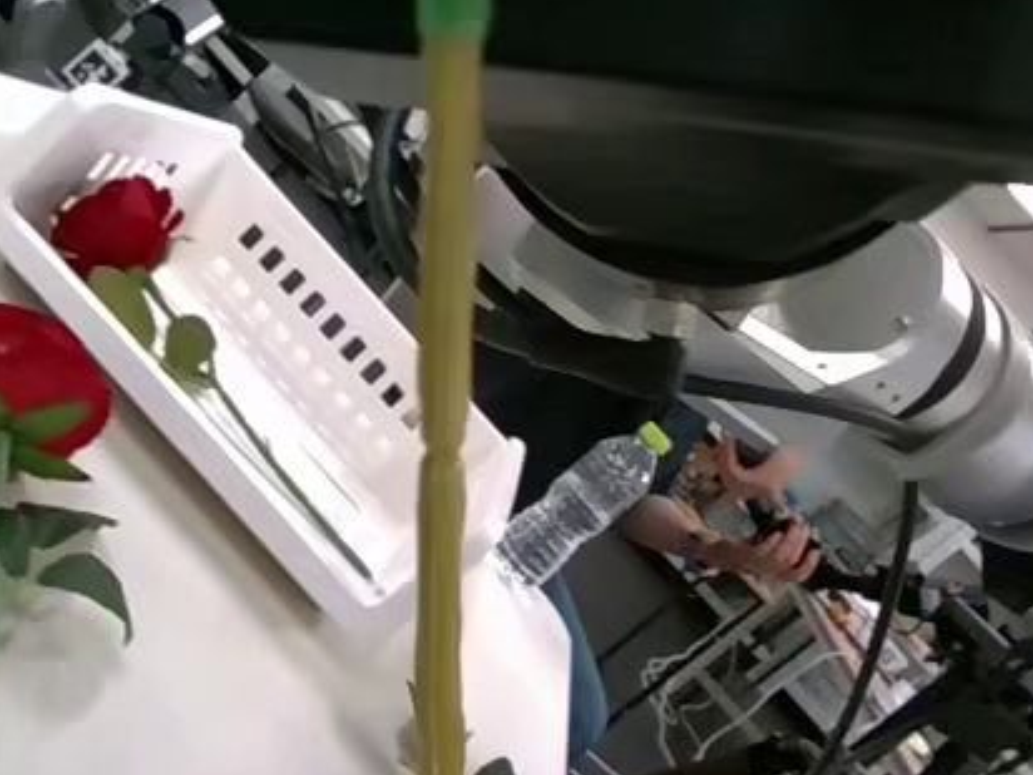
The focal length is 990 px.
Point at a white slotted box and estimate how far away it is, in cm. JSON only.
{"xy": [314, 359], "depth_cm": 81.7}
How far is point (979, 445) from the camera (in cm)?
31.7
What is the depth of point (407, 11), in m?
0.10
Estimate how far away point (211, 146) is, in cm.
77.6
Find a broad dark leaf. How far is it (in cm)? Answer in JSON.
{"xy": [91, 578], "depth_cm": 41.0}
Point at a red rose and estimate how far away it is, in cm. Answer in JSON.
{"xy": [116, 221], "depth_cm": 60.2}
